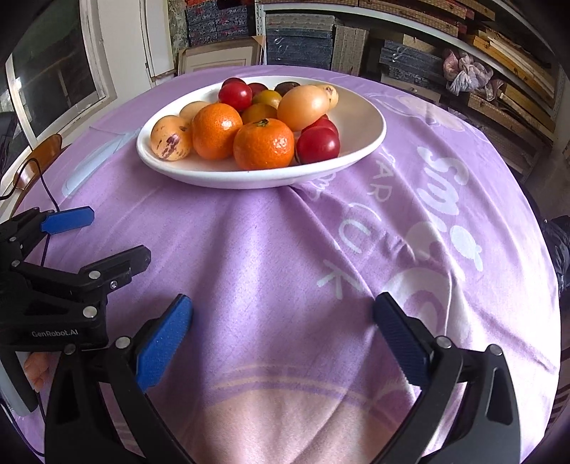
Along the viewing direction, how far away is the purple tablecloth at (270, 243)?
Approximately 5.4 inches
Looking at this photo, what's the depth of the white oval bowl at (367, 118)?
Approximately 7.7 inches
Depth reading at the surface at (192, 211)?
Approximately 6.2 inches
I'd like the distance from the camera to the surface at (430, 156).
Approximately 8.2 inches
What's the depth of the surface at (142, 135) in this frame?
Approximately 6.7 inches
